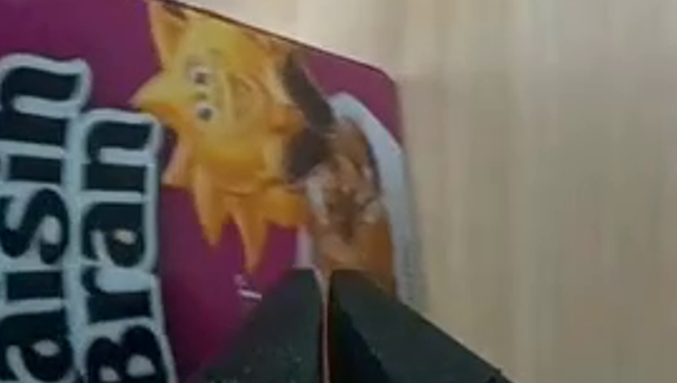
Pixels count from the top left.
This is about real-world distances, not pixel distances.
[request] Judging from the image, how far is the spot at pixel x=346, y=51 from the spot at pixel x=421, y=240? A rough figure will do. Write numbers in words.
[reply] Forty-two millimetres
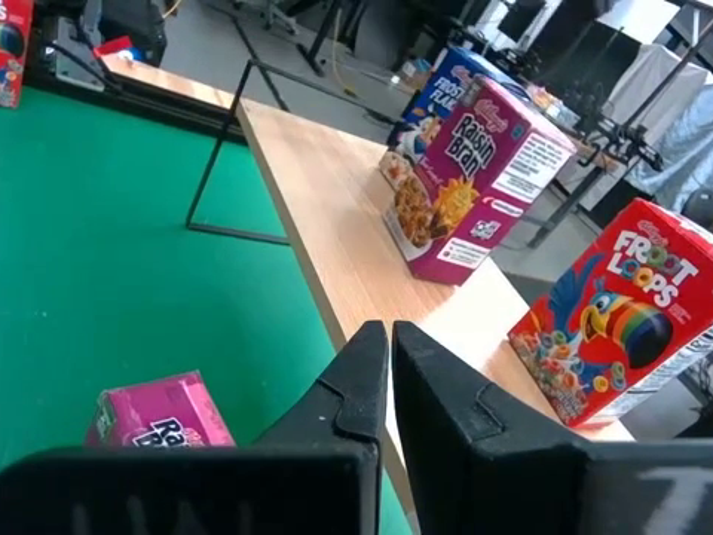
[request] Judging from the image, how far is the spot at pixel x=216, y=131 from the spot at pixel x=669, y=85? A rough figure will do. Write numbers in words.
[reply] Four thousand one hundred twenty-one millimetres
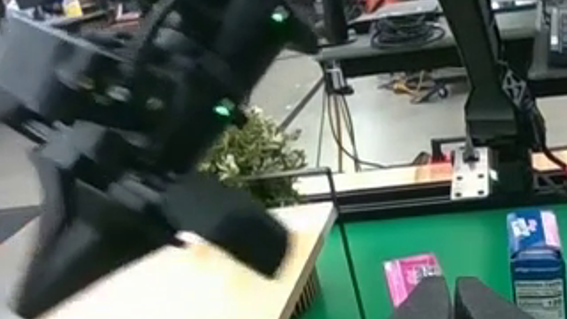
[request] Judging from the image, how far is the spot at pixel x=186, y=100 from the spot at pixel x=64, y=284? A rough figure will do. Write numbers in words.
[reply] One hundred six millimetres
